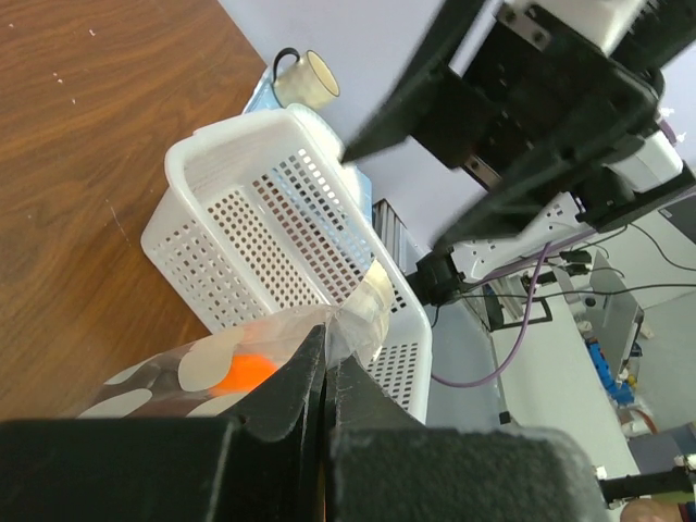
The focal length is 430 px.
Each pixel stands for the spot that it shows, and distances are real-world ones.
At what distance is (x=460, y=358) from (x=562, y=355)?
6.493ft

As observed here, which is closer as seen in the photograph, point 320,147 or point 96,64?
point 96,64

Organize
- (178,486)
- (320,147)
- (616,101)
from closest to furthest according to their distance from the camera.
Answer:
(178,486) < (616,101) < (320,147)

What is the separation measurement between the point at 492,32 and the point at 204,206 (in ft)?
1.088

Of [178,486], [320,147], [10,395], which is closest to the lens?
[178,486]

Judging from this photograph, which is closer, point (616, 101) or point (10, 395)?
point (616, 101)

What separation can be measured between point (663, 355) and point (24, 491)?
10.326ft

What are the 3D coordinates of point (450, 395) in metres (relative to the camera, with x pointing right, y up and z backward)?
(0.181, -0.248, -0.801)

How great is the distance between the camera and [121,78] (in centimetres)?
43.9

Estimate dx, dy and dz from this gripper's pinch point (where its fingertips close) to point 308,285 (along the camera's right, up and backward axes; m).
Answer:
(-0.054, -0.003, -0.412)

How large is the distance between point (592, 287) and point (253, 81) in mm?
940

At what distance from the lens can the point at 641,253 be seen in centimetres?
97.3

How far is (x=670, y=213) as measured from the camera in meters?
0.918

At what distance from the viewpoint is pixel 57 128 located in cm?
35.0

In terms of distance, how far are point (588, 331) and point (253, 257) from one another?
2.839m

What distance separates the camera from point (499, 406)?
1.027 meters

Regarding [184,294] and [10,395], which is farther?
[184,294]

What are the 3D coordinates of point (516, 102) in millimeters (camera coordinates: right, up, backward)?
(92, 92, -240)

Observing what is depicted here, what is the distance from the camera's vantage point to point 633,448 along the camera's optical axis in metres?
2.176

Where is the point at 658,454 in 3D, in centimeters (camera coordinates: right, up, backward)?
(152.2, -95.1, -210.4)

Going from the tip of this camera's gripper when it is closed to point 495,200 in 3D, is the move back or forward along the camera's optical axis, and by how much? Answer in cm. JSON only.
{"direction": "forward", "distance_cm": 6.4}

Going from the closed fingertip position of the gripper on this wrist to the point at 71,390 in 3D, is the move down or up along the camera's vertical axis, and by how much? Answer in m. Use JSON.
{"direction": "down", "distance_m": 0.059}

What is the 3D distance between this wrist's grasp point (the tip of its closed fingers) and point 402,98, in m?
0.147

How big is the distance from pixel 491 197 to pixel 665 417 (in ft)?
8.967

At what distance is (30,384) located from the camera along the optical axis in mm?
259

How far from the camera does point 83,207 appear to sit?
340mm

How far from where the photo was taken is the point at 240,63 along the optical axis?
0.686 metres
